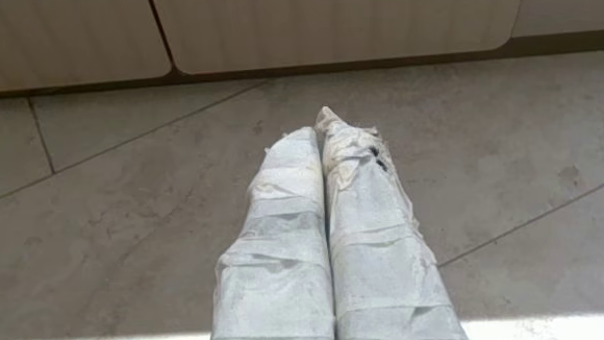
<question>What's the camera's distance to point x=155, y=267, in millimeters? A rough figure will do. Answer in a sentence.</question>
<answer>Measured from the camera, point x=155, y=267 is 789 millimetres away.</answer>
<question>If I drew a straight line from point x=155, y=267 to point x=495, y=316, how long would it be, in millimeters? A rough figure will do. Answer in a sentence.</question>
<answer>The real-world distance between point x=155, y=267 and point x=495, y=316 is approximately 388 millimetres.</answer>
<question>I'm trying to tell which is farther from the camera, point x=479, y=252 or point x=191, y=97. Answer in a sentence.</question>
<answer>Checking point x=479, y=252 against point x=191, y=97, the farther from the camera turns out to be point x=191, y=97.</answer>
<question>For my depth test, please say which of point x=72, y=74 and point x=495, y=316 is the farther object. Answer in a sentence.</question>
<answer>From the camera's viewpoint, the farther of point x=72, y=74 and point x=495, y=316 is point x=72, y=74.</answer>
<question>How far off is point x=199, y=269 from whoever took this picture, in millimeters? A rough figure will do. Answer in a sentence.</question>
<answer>From the look of it, point x=199, y=269 is 783 millimetres from the camera.</answer>
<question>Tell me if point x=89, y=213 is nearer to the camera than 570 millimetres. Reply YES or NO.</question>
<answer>NO</answer>
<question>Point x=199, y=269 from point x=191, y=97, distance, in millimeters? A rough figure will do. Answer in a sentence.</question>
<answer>The distance of point x=199, y=269 from point x=191, y=97 is about 254 millimetres.</answer>
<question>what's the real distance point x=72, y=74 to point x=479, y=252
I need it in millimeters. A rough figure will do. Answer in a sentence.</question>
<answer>The 3D distance between point x=72, y=74 and point x=479, y=252 comes to 556 millimetres.</answer>
